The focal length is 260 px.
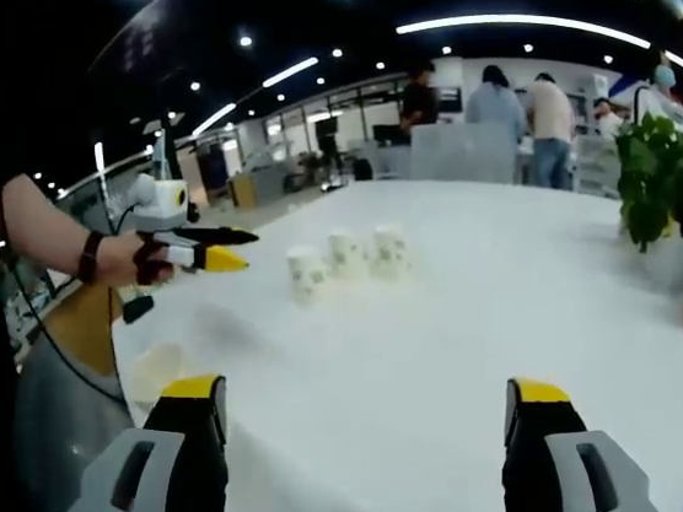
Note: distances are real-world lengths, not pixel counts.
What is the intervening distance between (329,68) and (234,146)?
111.00 inches

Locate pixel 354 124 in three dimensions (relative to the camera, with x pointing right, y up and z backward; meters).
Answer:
(0.243, 2.978, -5.370)

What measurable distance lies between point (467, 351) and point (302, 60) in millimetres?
4954

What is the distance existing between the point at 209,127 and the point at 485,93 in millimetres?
5897

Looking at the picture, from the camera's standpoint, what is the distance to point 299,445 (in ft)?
0.62

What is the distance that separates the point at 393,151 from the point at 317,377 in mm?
4122

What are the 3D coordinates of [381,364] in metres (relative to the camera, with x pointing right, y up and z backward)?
(0.042, -0.118, -0.264)

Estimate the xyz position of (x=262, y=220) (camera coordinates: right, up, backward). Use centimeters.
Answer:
(-132.3, 59.6, -418.7)

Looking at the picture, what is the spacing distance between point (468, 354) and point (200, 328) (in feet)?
1.33

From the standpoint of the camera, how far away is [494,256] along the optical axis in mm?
415

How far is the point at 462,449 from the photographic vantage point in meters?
0.15

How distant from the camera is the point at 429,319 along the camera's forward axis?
31.2cm

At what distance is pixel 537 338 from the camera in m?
0.23

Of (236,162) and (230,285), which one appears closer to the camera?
(230,285)

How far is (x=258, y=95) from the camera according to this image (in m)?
5.09

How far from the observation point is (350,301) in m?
0.38

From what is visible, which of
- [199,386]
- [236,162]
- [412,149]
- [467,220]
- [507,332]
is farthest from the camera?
[236,162]

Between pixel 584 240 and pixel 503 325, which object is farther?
pixel 584 240

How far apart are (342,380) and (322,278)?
15.8cm

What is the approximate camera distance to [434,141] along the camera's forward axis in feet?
3.39

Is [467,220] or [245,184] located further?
[245,184]

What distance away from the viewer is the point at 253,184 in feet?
16.51

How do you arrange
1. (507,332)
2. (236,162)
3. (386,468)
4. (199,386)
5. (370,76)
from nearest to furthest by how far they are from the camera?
(199,386)
(386,468)
(507,332)
(370,76)
(236,162)
